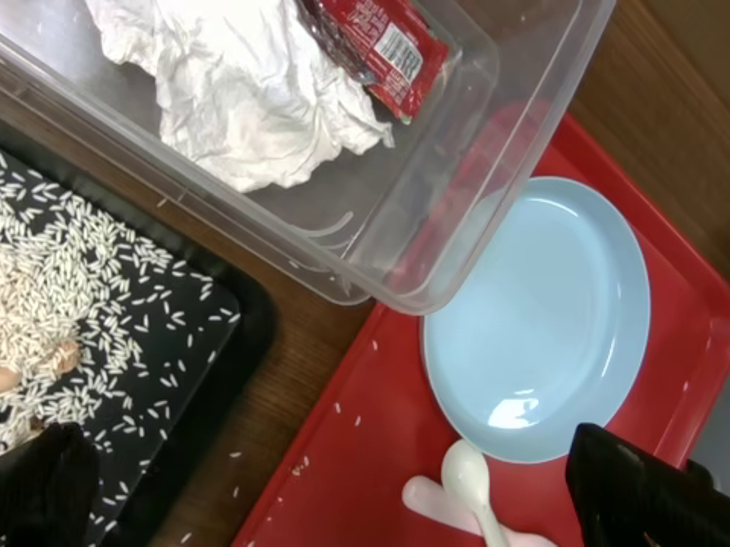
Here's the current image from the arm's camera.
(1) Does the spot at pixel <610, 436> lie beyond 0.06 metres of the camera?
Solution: yes
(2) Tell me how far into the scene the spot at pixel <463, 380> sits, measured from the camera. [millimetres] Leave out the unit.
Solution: 324
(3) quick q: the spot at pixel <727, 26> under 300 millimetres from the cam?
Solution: no
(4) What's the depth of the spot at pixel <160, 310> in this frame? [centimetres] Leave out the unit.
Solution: 24.5
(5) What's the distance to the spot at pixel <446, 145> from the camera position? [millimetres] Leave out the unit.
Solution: 297
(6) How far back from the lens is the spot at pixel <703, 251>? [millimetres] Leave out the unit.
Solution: 419
